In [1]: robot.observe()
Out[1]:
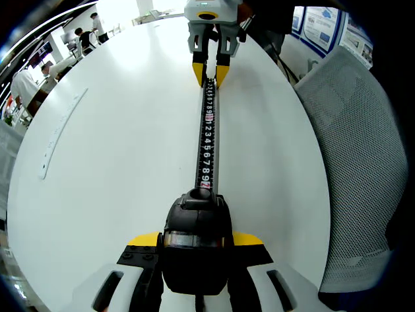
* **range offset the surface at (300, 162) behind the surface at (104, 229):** 4.5 cm
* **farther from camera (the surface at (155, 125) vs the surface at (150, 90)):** the surface at (150, 90)
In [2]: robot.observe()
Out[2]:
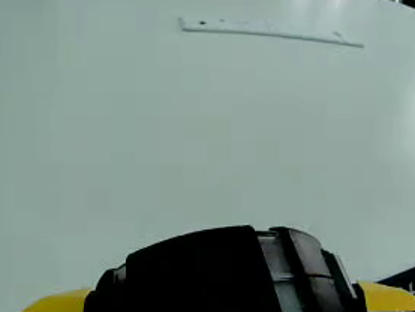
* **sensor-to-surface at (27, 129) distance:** 21.4 cm
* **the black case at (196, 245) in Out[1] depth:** 6.5 cm
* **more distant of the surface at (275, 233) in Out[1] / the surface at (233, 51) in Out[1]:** the surface at (233, 51) in Out[1]
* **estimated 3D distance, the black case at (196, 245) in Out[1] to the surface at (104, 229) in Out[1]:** 15.7 cm
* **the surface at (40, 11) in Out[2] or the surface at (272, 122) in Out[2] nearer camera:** the surface at (272, 122) in Out[2]
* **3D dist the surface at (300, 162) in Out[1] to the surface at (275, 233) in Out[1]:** 11.0 cm
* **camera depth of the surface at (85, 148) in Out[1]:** 18.7 cm
